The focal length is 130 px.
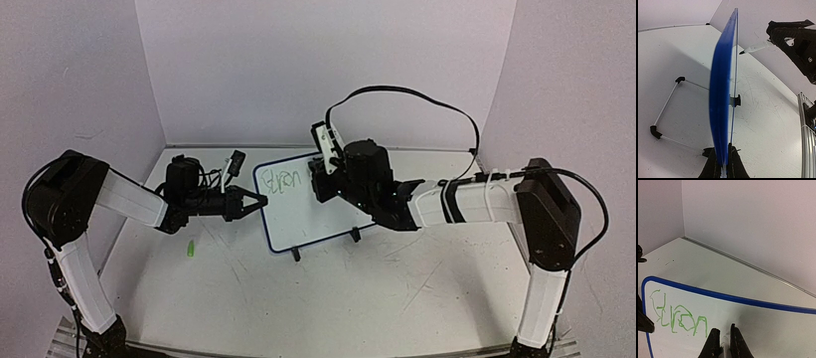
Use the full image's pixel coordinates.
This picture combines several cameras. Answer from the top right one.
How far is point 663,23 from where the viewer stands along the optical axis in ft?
1.45

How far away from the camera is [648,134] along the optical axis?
0.584 ft

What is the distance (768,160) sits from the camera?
0.27 metres

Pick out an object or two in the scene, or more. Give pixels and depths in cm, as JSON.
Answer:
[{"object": "pen", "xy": [758, 47], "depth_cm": 14.5}]

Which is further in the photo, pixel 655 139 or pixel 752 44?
pixel 752 44

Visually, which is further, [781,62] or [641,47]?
[781,62]

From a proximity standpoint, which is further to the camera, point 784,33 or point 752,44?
point 752,44

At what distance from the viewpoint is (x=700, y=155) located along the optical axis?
206 millimetres

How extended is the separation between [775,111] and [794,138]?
129mm

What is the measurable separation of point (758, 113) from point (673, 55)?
32.2cm

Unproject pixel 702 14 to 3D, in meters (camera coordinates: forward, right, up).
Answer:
(0.631, -0.141, 0.425)

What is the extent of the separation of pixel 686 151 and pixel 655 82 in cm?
16.8

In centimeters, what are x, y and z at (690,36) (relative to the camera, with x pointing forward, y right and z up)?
(50.1, -15.7, 22.8)

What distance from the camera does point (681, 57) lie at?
373 mm

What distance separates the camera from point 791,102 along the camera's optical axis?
58.7 centimetres

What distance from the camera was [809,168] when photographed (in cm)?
29.9

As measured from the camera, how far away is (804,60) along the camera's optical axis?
143 mm

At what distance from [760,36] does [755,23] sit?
0.09m
